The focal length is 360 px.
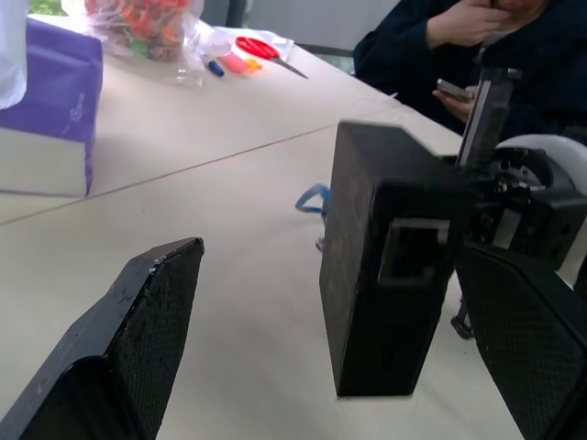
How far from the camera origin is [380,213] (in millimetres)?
91

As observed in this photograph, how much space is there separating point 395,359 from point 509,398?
0.134ft

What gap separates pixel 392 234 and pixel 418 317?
30 mm

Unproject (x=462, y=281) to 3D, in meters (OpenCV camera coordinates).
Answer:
(0.043, 0.015, 0.091)

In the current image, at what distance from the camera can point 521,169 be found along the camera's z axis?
0.474ft

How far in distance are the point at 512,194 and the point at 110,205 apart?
23.4 centimetres

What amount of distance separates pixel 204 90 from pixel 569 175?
1.290 feet

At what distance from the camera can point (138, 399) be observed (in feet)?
0.207

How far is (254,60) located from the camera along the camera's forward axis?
0.589 m

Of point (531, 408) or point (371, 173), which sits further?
point (371, 173)

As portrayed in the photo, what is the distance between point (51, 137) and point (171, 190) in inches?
3.35

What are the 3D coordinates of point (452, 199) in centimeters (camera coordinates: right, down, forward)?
(4.0, -0.6, 9.1)

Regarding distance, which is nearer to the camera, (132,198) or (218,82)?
(132,198)

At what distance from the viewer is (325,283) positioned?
0.485 feet

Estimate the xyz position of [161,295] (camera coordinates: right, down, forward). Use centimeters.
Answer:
(-2.6, 1.5, 7.3)

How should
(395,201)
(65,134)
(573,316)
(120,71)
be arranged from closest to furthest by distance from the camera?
(573,316)
(395,201)
(65,134)
(120,71)

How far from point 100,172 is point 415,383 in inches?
9.87

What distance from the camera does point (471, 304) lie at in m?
0.090

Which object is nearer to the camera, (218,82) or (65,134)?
(65,134)

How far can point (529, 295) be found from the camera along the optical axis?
69mm

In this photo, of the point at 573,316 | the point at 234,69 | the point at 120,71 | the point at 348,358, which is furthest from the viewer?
the point at 234,69

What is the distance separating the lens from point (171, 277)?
3.07 inches

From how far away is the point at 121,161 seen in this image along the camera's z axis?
11.17 inches
